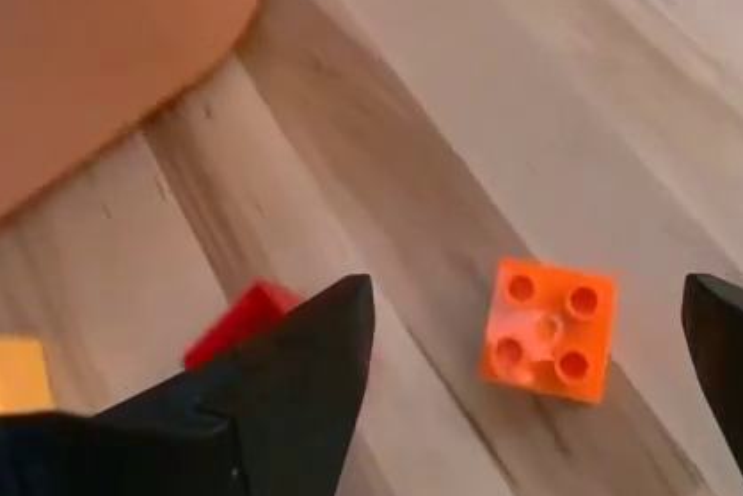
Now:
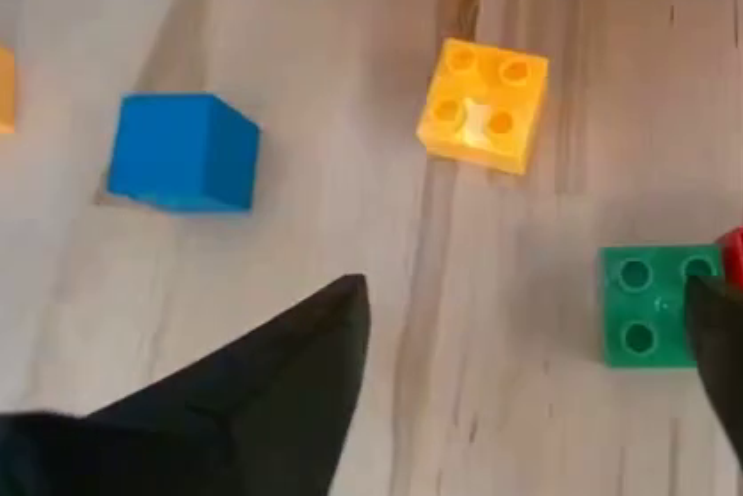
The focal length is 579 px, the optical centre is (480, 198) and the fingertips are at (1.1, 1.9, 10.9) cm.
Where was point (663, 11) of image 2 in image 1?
[101, 214]
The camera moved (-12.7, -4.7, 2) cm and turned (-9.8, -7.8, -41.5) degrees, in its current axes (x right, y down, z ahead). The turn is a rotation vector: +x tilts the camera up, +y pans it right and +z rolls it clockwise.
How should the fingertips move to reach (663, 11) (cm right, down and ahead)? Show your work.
In image 1: (101, 214)
Lens distortion: small
Corrected for the turn = (101, 214) rotated by (9.8, 7.8, 41.5) degrees = (299, -99)
Disparity in x = 299 - 663 = -364 px
Pixels from centre = 299 - 480 = -181 px
Depth = (focal length × move right - pixels from centre × move ahead) / disparity = (579 × (-12.7) - (-181) × 2) / (-364) = (-7353.3 - (-362)) / (-364) = -6991.3 / (-364) = 19.2 cm
Right of the camera = (x - centre x) × depth / focal length = (663 - 480) × 19.2 / 579 = 6.1 cm
Down from the camera = (y - centre y) × depth / focal length = (11 - 198) × 19.2 / 579 = -6.2 cm
From the fingertips = (right, down, depth) - fingertips = (6.1, -6.2, 19.2) - (1.1, 1.9, 10.9) = (5.0, -8.1, 8.3) cm
Between the fingers? no
